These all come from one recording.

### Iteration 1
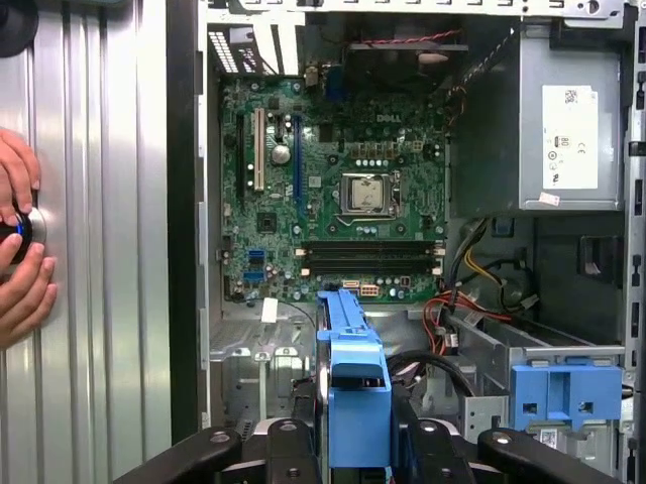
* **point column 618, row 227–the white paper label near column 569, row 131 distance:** 90 millimeters
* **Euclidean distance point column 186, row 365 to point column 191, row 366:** 4 millimeters

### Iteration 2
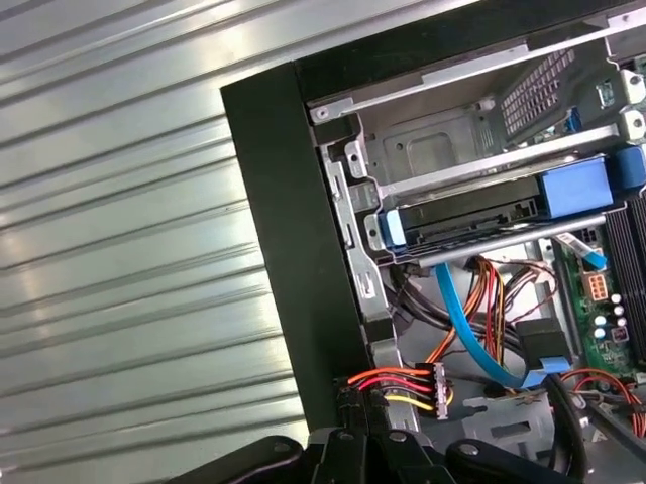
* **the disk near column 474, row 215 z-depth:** 186 millimeters
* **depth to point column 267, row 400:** 367 millimeters
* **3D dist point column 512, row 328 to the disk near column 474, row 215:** 141 millimeters
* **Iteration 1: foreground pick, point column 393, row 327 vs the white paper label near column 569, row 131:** the white paper label near column 569, row 131
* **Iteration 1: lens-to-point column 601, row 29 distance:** 285 millimeters
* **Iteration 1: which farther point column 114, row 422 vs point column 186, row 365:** point column 114, row 422
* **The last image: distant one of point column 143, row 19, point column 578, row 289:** point column 143, row 19
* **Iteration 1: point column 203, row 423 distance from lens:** 286 millimeters
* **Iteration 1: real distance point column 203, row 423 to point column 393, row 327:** 236 millimeters
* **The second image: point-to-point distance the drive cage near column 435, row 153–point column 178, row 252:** 247 millimeters
